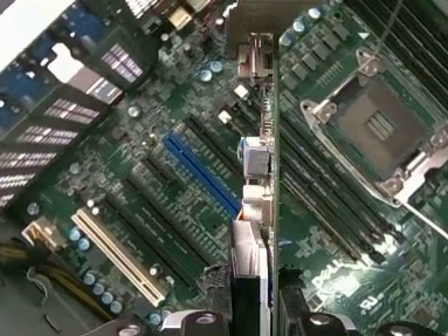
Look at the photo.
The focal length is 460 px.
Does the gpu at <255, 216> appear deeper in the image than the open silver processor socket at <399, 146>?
no

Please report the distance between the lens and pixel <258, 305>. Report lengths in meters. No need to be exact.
The camera is 0.14 meters from pixel <258, 305>.

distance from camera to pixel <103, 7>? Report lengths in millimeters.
It's about 218 millimeters away.

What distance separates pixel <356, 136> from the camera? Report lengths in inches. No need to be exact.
The camera is 13 inches from pixel <356, 136>.

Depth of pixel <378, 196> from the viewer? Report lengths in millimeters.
It's about 331 millimeters away.

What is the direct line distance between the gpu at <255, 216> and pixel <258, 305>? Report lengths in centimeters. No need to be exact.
Around 3 centimeters, point to point.

